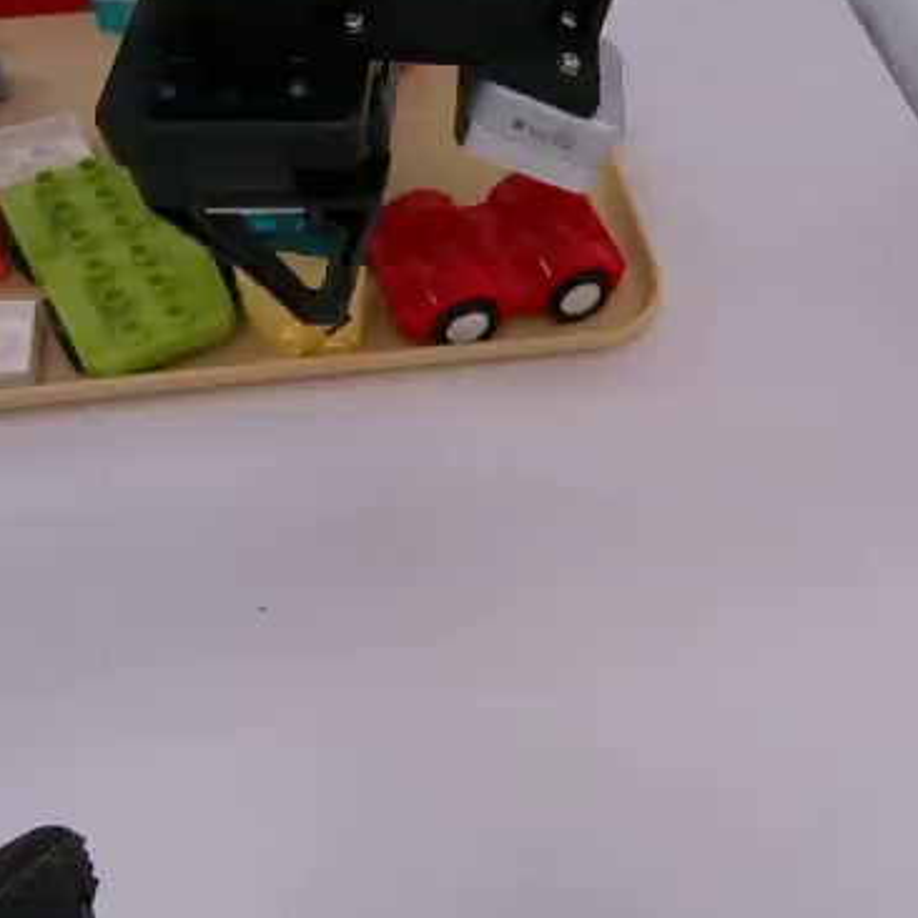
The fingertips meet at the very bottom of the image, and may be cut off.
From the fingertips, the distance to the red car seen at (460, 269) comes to 30.1 cm.
